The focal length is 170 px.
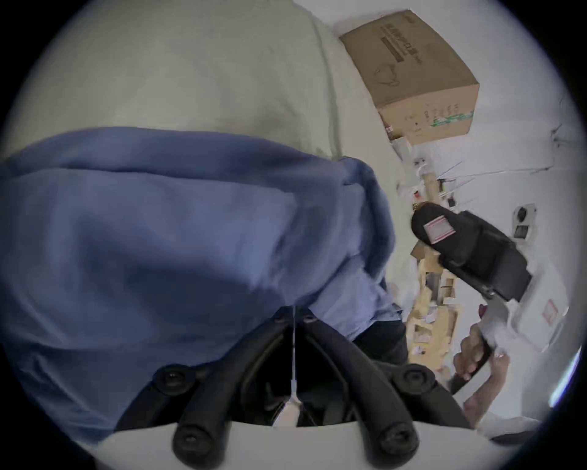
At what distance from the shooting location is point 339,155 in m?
0.206

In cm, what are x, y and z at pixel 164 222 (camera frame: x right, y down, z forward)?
(-6.9, -0.7, 7.6)

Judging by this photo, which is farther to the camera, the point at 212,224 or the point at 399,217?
the point at 399,217

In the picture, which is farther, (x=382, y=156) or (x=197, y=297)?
(x=382, y=156)

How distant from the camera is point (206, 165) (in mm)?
92

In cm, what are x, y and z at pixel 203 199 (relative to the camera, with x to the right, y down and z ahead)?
(-5.1, -2.0, 8.9)

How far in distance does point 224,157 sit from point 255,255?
68 mm

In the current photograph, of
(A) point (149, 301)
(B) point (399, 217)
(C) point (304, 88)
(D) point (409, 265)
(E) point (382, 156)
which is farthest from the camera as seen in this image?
(D) point (409, 265)

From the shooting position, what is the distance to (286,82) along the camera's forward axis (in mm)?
147

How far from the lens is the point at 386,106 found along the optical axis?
0.505 meters

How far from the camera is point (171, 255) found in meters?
0.081

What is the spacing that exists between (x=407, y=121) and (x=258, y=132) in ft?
2.821

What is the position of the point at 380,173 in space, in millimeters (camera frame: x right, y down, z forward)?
(197, -142, 349)

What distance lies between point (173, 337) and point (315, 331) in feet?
0.282

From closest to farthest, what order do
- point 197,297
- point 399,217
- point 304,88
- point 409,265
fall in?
1. point 197,297
2. point 304,88
3. point 399,217
4. point 409,265

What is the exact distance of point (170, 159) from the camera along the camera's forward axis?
0.077 m

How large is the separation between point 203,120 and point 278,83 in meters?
0.108

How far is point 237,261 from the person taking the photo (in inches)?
4.31

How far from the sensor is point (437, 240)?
0.366 feet

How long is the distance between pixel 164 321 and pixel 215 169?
0.322 feet

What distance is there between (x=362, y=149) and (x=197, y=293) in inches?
12.75

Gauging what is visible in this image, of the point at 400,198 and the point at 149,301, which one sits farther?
the point at 400,198

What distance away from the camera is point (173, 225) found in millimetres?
80
